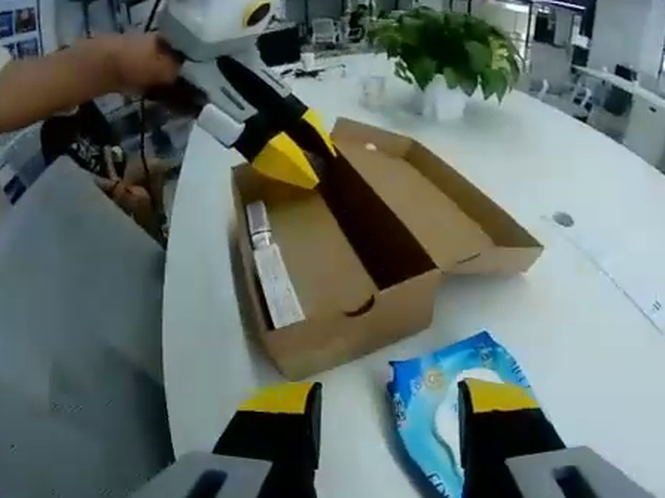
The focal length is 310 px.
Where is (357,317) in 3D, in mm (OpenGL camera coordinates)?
(19, -54, -243)

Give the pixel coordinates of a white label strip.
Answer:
(270, 274)

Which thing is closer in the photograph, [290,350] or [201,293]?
[290,350]

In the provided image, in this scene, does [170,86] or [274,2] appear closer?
[274,2]

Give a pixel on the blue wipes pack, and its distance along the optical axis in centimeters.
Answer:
(447, 408), 21.1 centimeters

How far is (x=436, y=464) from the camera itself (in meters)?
0.182

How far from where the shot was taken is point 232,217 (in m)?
0.490

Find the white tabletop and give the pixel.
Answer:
(653, 370)

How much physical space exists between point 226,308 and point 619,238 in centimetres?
59.6

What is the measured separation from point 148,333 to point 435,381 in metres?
0.342

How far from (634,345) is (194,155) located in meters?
0.922

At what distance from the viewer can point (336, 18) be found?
5.095 metres

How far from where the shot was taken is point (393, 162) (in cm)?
48.1

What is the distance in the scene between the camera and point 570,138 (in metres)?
0.634

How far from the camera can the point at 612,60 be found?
2670 millimetres

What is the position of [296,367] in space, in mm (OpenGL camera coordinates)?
(-34, -105, -264)

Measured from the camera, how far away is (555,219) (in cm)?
40.4

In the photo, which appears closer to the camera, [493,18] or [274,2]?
[274,2]

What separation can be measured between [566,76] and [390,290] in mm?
3500

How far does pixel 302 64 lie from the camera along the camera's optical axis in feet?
4.387
